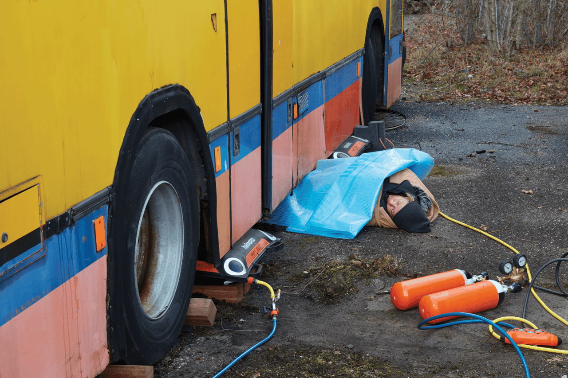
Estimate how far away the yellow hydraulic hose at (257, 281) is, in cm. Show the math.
Opposite edges: (247, 280), (279, 297)
Real size ≈ 23.5 cm
Size in pixels = √((279 - 247)² + (297 - 280)²) = 36 px
Focal length ≈ 570 px
Distance = focal length × real size / size in pixels = 570 × 23.5 / 36 = 372.1 cm
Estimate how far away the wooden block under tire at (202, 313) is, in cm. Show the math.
Opposite edges: (187, 312), (216, 311)
Real size ≈ 17.1 cm
Size in pixels = √((216 - 187)² + (312 - 311)²) = 29 px
Distance = focal length × real size / size in pixels = 570 × 17.1 / 29 = 336.1 cm
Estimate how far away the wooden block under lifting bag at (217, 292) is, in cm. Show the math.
Opposite edges: (192, 291), (249, 289)
Real size ≈ 37.7 cm
Size in pixels = √((249 - 192)² + (291 - 289)²) = 57 px
Distance = focal length × real size / size in pixels = 570 × 37.7 / 57 = 377.0 cm
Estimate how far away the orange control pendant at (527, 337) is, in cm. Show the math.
Opposite edges: (500, 337), (561, 342)
Real size ≈ 33.5 cm
Size in pixels = √((561 - 500)² + (342 - 337)²) = 61 px
Distance = focal length × real size / size in pixels = 570 × 33.5 / 61 = 313.0 cm
